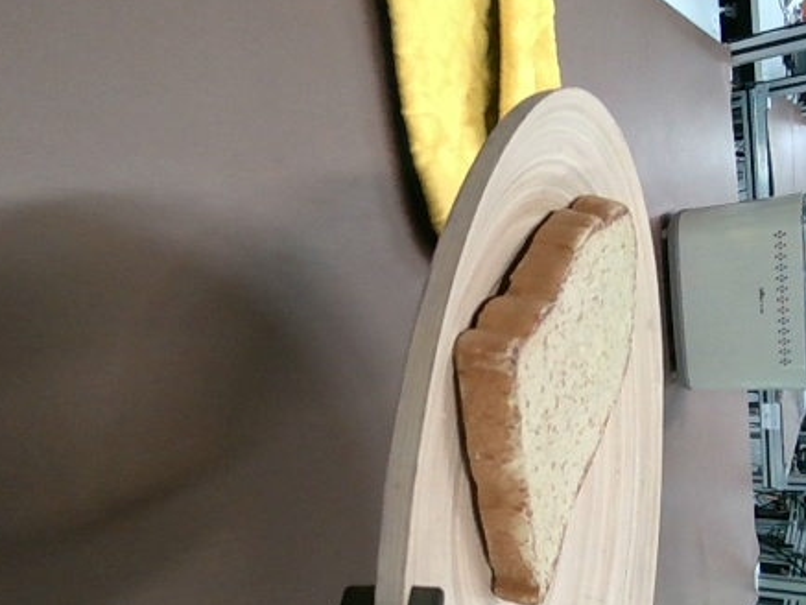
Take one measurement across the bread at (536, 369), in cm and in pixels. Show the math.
Actual span ≈ 12.8 cm
Opposite edges: (481, 525), (599, 197)
Span in the image = √((599 − 481)² + (525 − 197)²) = 349 px
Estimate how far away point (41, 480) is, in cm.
23.7
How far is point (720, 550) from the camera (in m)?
1.284
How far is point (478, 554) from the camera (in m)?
0.241
